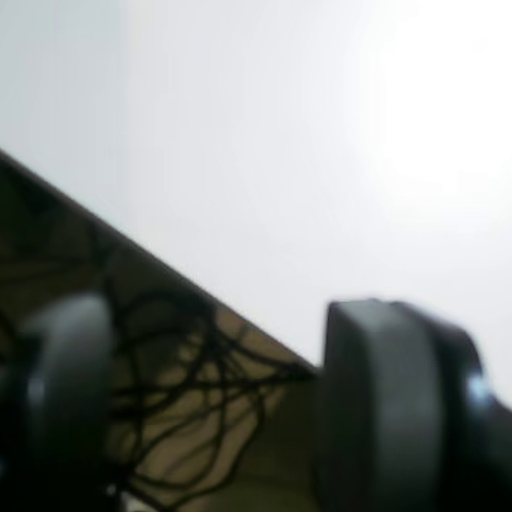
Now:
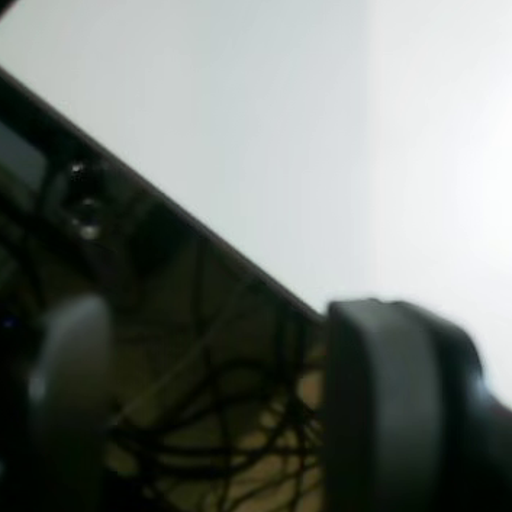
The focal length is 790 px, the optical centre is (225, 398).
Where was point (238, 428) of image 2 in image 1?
[153, 364]
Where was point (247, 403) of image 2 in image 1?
[161, 338]
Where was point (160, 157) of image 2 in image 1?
out of view
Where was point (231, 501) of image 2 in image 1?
[149, 439]
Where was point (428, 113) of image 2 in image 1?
out of view
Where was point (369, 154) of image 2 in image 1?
out of view
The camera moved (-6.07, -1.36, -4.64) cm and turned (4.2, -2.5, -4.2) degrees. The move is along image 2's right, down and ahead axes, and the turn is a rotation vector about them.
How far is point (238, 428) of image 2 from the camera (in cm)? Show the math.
Same point in image 1: (153, 364)
Lens distortion: small
Corrected for the turn = (153, 364) rotated by (-4.2, 2.5, 4.2) degrees = (188, 418)
Parallax in x = 188 - 238 = -50 px
Pixels from centre = 188 - 225 = -37 px
Depth = (focal length · move right - pixels from centre · move ahead) / parallax = (790 · (-6.07) - (-37) · (-4.64)) / (-50) = (-4795.3 - 171.68) / (-50) = -4966.98 / (-50) = 99.3 cm
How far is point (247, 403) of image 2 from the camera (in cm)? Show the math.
Same point in image 1: (161, 338)
Lens distortion: small
Corrected for the turn = (161, 338) rotated by (-4.2, 2.5, 4.2) degrees = (198, 393)
Parallax in x = 198 - 247 = -49 px
Pixels from centre = 198 - 225 = -27 px
Depth = (focal length · move right - pixels from centre · move ahead) / parallax = (790 · (-6.07) - (-27) · (-4.64)) / (-49) = (-4795.3 - 125.28) / (-49) = -4920.58 / (-49) = 100.4 cm
